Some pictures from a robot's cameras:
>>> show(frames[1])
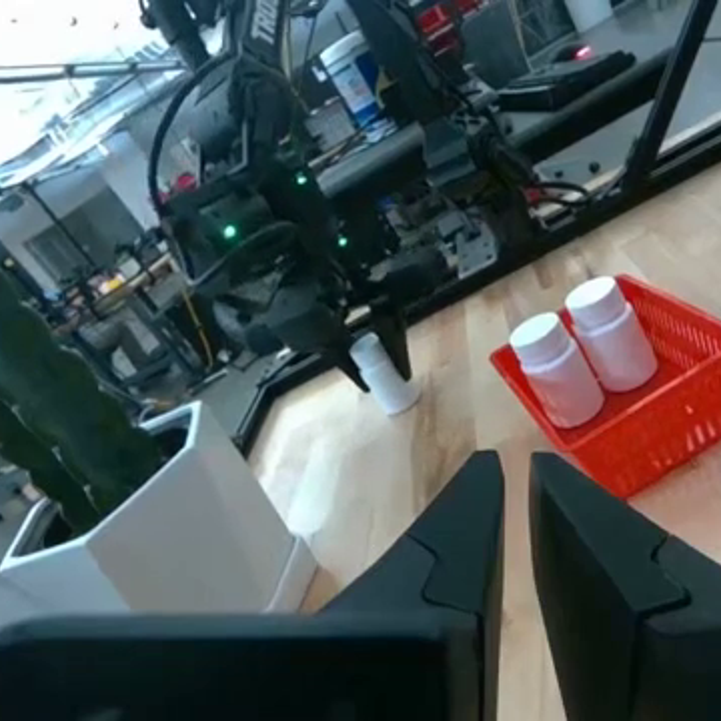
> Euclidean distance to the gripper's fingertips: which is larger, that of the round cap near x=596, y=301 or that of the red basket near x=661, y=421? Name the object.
The round cap
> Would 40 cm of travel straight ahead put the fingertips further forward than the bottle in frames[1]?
Yes
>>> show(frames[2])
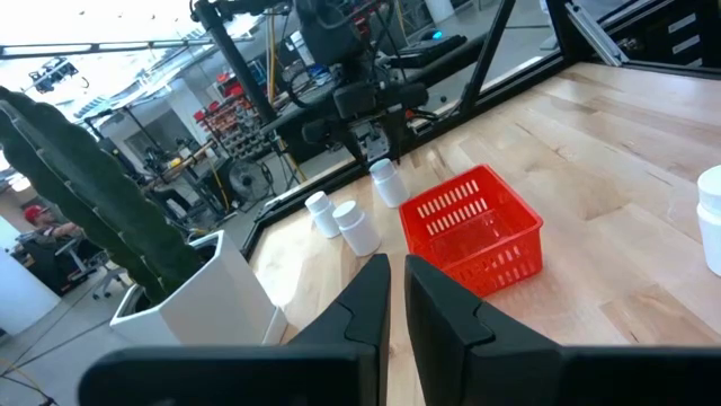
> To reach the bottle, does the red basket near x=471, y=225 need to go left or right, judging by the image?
Left
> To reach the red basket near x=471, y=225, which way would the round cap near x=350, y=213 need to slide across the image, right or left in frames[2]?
Right
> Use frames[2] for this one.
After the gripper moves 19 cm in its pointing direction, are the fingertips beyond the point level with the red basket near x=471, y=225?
No
